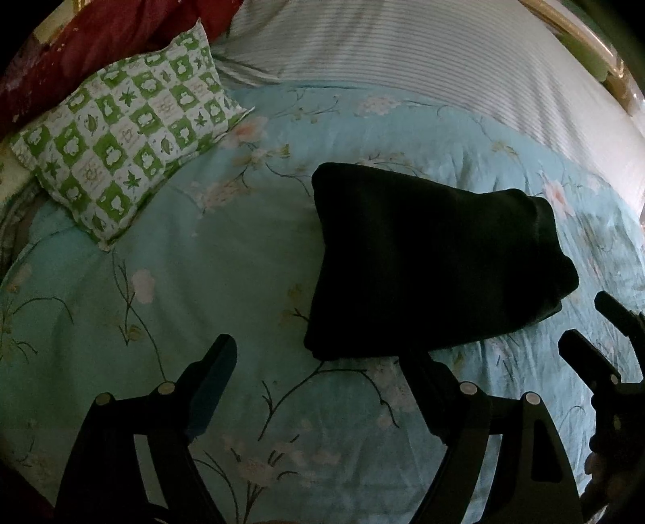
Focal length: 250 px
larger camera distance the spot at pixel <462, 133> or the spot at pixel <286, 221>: The spot at pixel <462, 133>
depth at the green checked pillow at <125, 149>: 221 millimetres
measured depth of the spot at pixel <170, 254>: 226 millimetres
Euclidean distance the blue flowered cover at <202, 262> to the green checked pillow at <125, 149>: 201 millimetres
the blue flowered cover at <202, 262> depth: 224 millimetres
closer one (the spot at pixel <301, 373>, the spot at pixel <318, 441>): The spot at pixel <318, 441>
